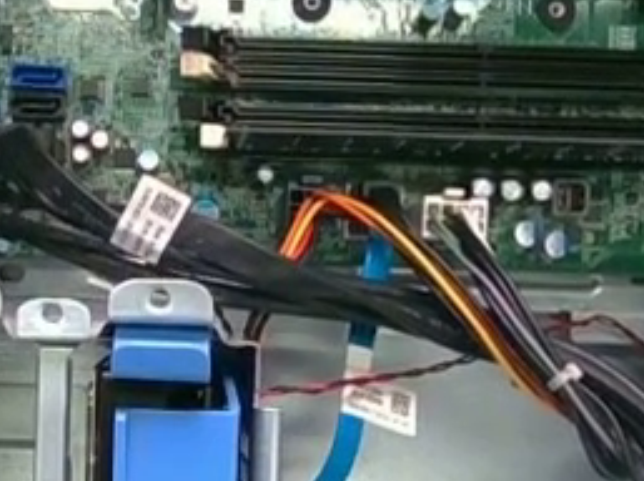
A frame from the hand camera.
### hey which is further back, point (299,261) or point (26,98)
Reply in plain English.
Between point (299,261) and point (26,98), the more distant from the lens is point (26,98).

### camera to point (552,299) distance pls
Reply in plain English.
Along the camera's viewing axis, point (552,299) is 0.336 meters out.

### Which is further off, point (266,51) or point (339,306)? Reply in plain English.
Between point (266,51) and point (339,306), the one lying at greater depth is point (266,51).

### How far does point (339,306) sit from point (552,299)? Reply in plain English.
As the crow flies, point (552,299) to point (339,306) is 0.101 meters.

### Looking at this photo, what's the depth of point (379,78)? Reply in plain English.
Seen from the camera, point (379,78) lies at a depth of 0.316 meters.

### Find the depth of point (106,286). Reply in plain English.
The z-distance from the camera to point (106,286) is 0.305 meters.

### dist point (299,261) to point (26,98)? Reply in plain English.
The actual distance between point (299,261) and point (26,98) is close to 0.107 meters.

